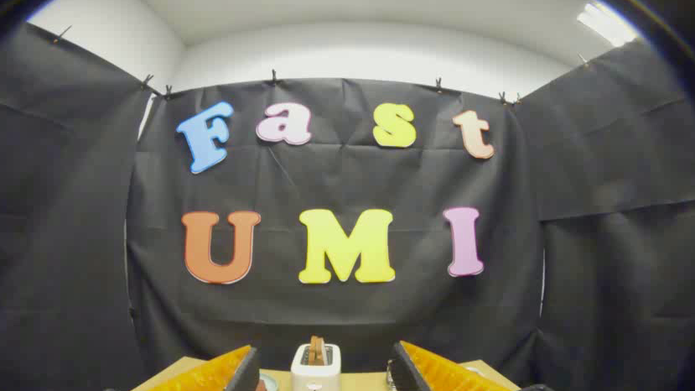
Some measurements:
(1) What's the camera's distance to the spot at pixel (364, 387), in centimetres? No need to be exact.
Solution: 62 cm
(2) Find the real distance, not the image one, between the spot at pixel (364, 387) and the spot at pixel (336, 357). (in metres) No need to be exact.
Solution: 0.19 m
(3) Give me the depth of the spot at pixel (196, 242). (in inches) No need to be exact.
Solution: 36 in
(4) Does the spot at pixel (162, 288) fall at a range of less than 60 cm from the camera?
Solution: no
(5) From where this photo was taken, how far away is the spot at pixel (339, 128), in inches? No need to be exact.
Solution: 44 in
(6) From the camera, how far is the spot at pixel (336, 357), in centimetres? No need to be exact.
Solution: 59 cm
